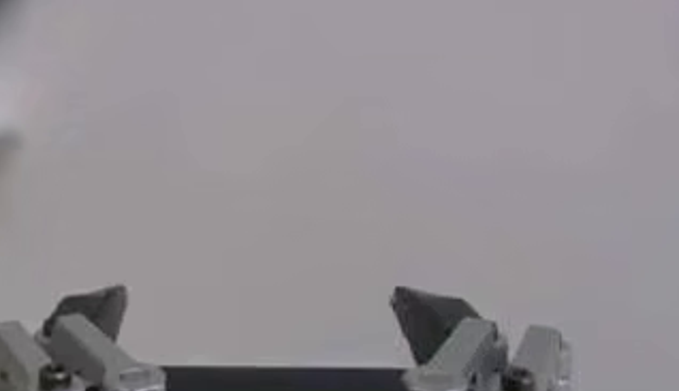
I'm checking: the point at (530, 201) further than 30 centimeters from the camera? yes
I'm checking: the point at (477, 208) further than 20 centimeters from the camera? yes
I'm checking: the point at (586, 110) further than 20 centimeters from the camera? yes
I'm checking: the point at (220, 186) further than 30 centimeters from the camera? yes
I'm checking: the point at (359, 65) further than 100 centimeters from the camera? no
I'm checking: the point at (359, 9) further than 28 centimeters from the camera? yes
